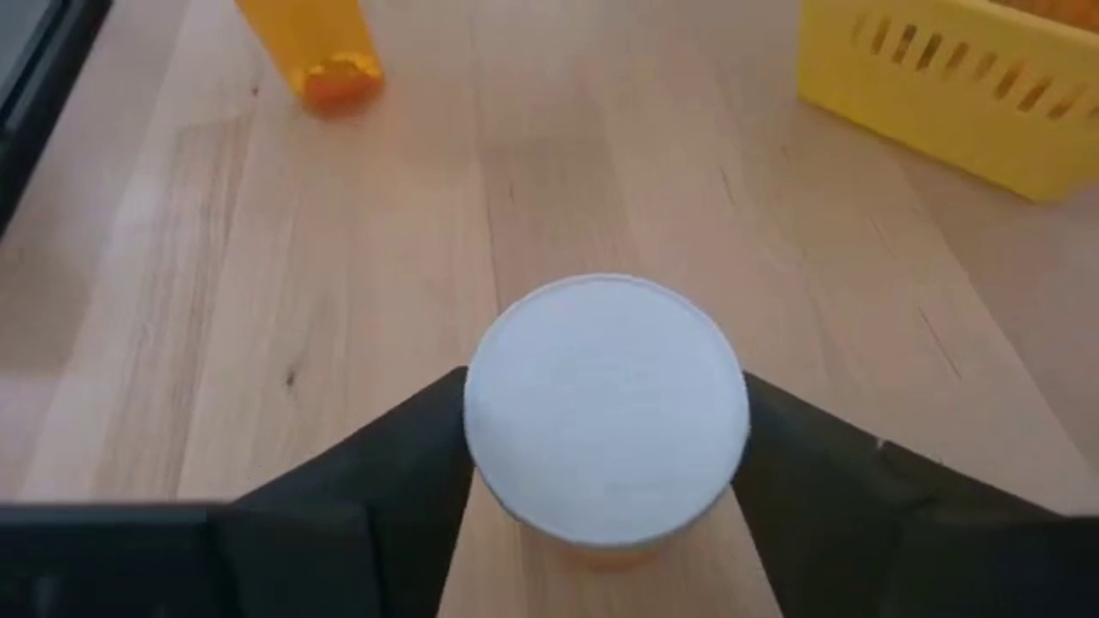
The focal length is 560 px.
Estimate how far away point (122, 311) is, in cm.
19.1
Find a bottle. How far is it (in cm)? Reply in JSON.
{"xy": [315, 35], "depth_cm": 20.3}
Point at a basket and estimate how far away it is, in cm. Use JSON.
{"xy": [964, 76], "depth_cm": 15.6}
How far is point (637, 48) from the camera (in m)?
0.235
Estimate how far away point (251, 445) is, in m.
0.163
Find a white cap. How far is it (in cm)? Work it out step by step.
Position in the image: (608, 395)
Edge pixels: (607, 275), (607, 546)
Size in pixels = 546 - 275 = 271 px
Actual size ≈ 4.7 cm
Distance = focal length · actual size / size in pixels = 560 · 4.7 / 271 = 9.7 cm
